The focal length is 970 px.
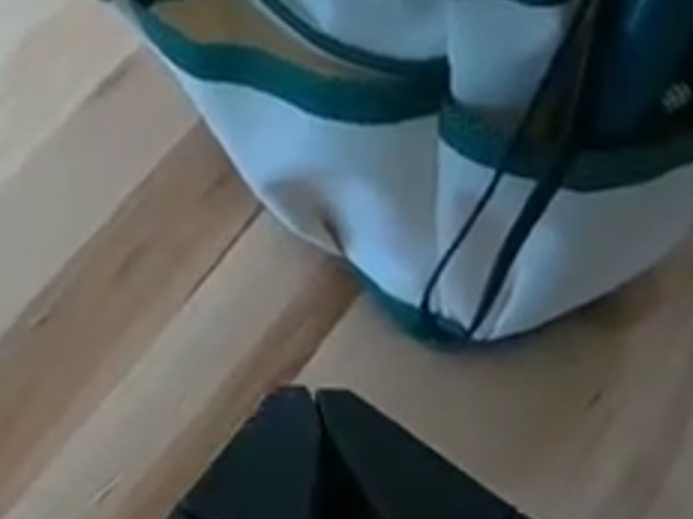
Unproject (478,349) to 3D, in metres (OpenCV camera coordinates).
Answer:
(0.038, 0.027, 0.298)

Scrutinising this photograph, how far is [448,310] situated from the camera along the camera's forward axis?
0.269 metres

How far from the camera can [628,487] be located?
0.275 m

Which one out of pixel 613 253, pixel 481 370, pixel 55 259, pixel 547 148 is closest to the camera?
pixel 547 148

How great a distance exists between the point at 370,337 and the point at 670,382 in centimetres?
8.6

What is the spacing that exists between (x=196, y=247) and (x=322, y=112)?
0.363 feet

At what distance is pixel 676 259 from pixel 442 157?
0.120 metres

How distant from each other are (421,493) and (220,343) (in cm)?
22.8

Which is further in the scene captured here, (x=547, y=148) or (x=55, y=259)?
(x=55, y=259)

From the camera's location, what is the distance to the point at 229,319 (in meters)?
0.306

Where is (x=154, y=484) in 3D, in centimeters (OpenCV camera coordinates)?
(-5.6, 6.6, 27.8)

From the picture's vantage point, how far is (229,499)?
7.5cm

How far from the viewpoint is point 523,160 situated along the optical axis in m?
0.217

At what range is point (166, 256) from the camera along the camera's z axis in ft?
1.049

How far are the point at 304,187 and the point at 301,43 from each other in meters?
0.046

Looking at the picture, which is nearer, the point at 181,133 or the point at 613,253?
the point at 613,253

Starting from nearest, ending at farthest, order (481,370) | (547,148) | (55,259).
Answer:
1. (547,148)
2. (481,370)
3. (55,259)

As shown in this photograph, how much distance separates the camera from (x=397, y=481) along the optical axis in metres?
0.081

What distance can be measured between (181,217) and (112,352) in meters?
0.054

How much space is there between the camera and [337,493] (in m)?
0.086

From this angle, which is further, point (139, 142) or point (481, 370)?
point (139, 142)

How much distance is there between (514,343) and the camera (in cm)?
29.9

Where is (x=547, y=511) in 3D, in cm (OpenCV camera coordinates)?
(5.3, 6.8, 27.2)
